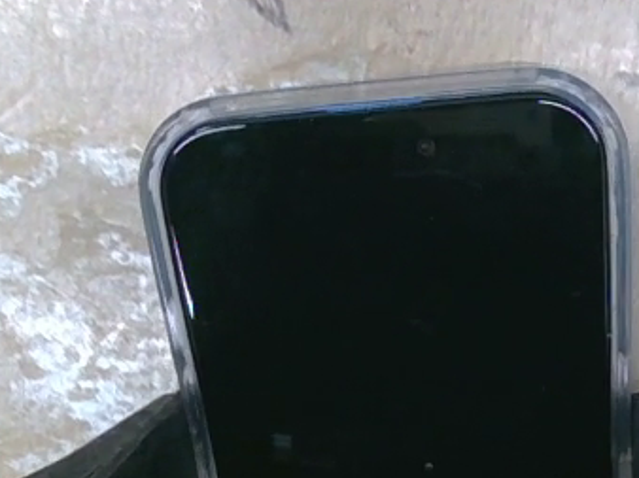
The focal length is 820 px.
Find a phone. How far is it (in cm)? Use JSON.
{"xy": [386, 220], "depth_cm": 13.4}
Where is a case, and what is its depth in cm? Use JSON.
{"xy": [486, 82], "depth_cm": 13.2}
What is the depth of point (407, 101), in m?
0.129
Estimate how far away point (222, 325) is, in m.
0.140
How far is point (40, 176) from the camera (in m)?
0.138
